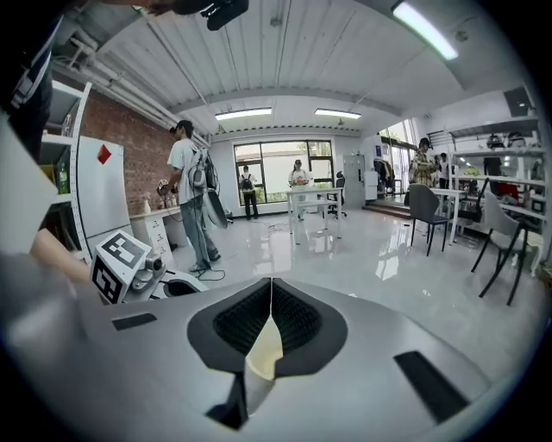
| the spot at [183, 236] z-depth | 2.12m |
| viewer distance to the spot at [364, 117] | 2.86m |
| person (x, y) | [191, 199] |
